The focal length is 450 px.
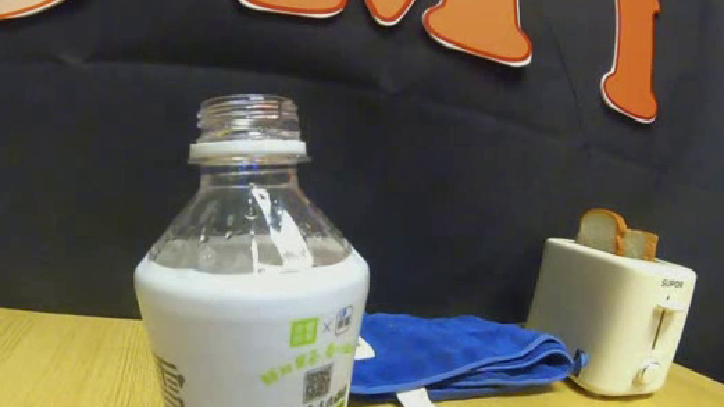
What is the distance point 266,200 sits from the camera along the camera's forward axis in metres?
0.097

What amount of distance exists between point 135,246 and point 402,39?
0.391 meters

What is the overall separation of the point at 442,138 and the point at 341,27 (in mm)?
180

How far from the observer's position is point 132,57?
387 millimetres

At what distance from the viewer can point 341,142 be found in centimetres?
46.9

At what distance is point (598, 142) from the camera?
22.80 inches

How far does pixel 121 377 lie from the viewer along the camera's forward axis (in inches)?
12.27

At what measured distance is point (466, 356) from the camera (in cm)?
40.4

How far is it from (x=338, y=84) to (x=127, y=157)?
23.5 centimetres

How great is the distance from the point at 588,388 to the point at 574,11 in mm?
553

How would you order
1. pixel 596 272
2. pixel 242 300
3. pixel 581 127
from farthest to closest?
pixel 581 127
pixel 596 272
pixel 242 300

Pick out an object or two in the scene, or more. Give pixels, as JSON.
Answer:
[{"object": "uncapped water bottle", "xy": [252, 372]}]

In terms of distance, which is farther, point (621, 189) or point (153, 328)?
point (621, 189)

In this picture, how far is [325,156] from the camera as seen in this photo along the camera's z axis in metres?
0.467

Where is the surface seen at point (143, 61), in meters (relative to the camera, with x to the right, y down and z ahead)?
(-0.209, -0.171, 0.391)

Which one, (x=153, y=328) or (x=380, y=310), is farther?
(x=380, y=310)

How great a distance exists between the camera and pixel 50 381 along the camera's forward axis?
27.1 cm

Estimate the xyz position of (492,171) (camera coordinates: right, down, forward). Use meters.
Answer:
(0.166, -0.048, 0.543)
